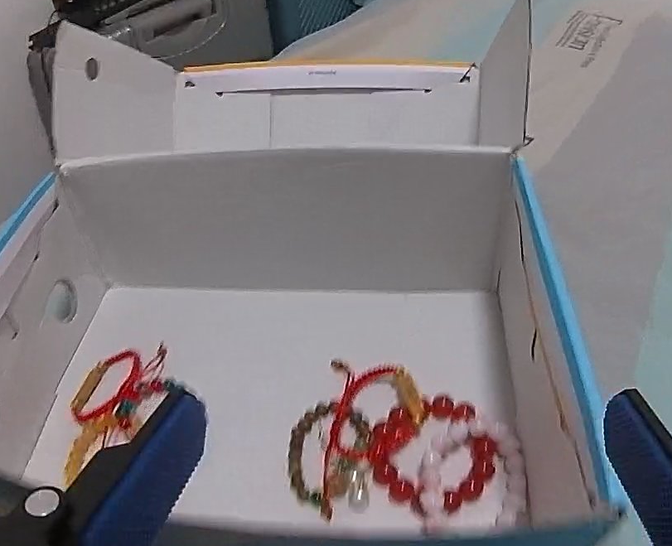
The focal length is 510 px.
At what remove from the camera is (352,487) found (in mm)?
269

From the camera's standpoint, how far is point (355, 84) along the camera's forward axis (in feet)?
1.71

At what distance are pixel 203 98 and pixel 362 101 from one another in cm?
18.3

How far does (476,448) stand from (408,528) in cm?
6.0

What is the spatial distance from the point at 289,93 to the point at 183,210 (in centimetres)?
23.8

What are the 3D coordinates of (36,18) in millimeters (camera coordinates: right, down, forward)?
(-604, -476, 778)

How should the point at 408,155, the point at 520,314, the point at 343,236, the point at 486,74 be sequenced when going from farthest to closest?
the point at 486,74
the point at 343,236
the point at 408,155
the point at 520,314

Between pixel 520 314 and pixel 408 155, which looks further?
pixel 408 155

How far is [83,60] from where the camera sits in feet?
1.21

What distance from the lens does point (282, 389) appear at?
1.071 feet

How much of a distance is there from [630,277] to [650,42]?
719 mm

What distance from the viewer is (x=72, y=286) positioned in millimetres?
369

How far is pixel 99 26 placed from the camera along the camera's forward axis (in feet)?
2.43

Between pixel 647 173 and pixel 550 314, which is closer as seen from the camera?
pixel 550 314

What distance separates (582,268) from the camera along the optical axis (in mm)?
380

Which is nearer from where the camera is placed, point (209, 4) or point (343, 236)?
point (343, 236)

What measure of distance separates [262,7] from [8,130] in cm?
56.5

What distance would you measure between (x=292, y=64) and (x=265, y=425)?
39.3cm

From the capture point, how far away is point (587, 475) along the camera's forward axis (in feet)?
0.51

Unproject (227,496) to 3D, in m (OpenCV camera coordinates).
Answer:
(-0.066, 0.128, 0.272)

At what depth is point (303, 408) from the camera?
31.3 centimetres

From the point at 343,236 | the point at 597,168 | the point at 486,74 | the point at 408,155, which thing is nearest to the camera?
the point at 408,155

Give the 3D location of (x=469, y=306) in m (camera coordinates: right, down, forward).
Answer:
(0.096, 0.025, 0.361)
